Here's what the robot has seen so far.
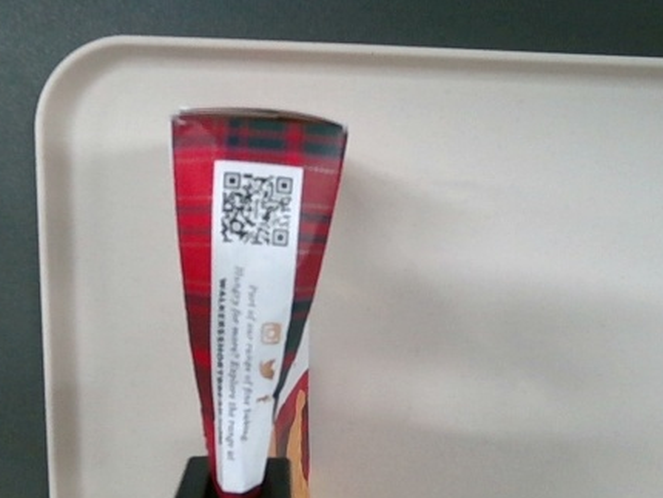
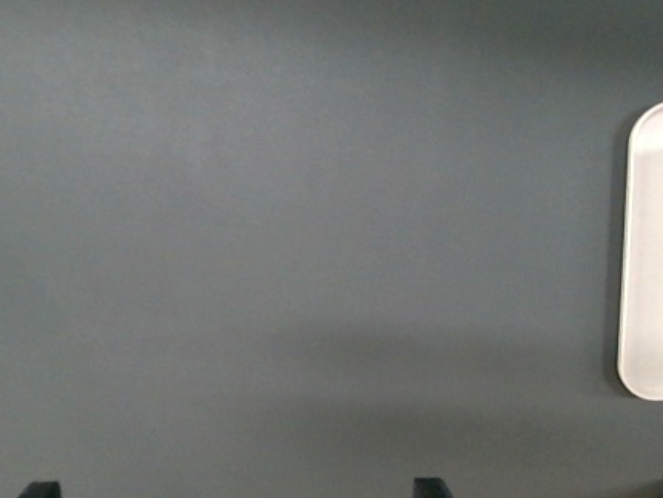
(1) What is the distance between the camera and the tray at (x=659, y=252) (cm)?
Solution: 56.3 centimetres
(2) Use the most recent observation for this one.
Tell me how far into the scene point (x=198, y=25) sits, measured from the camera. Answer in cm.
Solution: 52.8 centimetres
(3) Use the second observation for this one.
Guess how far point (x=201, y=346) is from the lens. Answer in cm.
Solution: 55.5 centimetres
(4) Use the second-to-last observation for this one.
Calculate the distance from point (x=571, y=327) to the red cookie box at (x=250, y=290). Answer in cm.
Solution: 17.1 centimetres
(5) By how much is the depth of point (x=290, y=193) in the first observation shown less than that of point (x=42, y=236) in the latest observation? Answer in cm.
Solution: 41.4 centimetres
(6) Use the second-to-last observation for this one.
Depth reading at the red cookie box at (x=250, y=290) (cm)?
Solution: 12.4 centimetres
